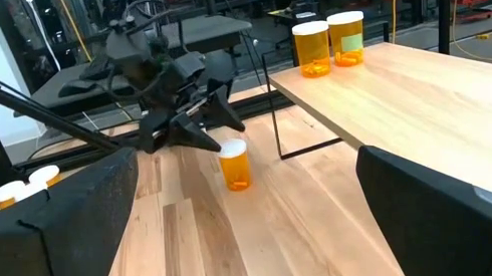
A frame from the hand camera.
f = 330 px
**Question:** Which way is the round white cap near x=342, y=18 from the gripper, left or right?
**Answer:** For the round white cap near x=342, y=18, it's right.

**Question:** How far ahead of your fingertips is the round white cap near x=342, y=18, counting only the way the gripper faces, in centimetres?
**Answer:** 34.1 centimetres more.

